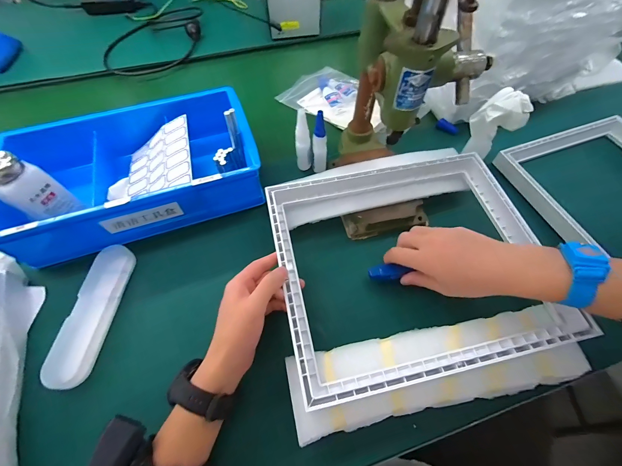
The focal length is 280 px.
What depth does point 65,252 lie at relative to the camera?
38.6cm

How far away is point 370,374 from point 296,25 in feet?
2.415

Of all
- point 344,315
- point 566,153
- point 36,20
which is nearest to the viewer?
point 344,315

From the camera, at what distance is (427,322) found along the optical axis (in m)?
0.362

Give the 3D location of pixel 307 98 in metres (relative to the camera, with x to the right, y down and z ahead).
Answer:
(-0.008, -0.281, 0.589)

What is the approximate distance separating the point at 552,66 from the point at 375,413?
622mm

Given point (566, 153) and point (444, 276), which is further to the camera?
point (566, 153)

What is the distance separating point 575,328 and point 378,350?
0.219 m

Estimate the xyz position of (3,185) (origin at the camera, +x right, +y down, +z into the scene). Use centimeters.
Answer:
(-35.8, -5.6, 32.9)

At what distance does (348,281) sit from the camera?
40.2 centimetres

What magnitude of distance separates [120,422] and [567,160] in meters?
0.891

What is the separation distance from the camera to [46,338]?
364 millimetres

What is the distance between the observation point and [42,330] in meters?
0.365

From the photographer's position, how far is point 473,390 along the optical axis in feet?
1.051

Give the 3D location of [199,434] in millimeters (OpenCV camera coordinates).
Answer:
(-106, 191, 268)

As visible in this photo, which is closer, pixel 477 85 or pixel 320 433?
pixel 320 433

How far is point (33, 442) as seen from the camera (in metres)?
0.304

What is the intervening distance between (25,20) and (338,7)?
2.520ft

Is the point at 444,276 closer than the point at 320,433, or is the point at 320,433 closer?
the point at 320,433

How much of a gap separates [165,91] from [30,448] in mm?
649

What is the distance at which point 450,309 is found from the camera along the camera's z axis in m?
0.362

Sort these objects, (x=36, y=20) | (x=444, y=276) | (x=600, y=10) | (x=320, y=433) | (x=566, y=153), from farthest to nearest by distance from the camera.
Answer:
(x=36, y=20)
(x=566, y=153)
(x=600, y=10)
(x=444, y=276)
(x=320, y=433)

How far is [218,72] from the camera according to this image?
2.240ft
